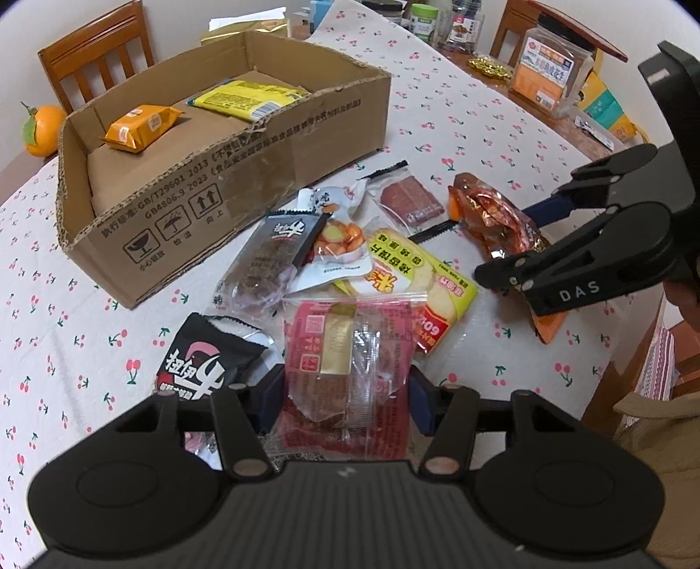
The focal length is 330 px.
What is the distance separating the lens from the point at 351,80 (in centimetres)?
24.1

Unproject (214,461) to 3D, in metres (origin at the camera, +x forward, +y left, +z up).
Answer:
(0.146, 0.070, -0.089)

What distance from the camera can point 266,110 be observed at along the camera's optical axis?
24.9cm

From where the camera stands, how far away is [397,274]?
0.191 m

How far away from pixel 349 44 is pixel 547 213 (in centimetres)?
43.3

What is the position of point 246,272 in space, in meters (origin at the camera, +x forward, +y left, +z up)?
(0.188, 0.060, 0.013)

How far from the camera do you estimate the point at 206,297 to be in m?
0.203

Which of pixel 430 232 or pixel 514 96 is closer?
pixel 430 232

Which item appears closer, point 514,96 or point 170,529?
point 170,529

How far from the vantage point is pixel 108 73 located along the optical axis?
68.3 centimetres

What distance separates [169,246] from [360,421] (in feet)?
0.506

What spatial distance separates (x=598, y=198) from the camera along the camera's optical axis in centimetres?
16.5

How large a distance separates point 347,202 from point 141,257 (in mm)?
141

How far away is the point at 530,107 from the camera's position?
362 millimetres

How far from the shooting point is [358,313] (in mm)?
153

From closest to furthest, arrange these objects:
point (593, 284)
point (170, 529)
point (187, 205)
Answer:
point (170, 529) → point (593, 284) → point (187, 205)

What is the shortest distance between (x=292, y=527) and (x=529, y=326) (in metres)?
0.207

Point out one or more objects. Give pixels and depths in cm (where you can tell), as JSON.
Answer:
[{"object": "cardboard box", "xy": [228, 192], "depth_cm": 19.0}, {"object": "black packet", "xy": [201, 358], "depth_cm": 16.3}, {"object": "orange packet", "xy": [142, 127], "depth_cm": 24.4}, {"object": "orange fruit", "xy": [42, 129]}, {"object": "yellow packet", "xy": [245, 99], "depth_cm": 26.6}]
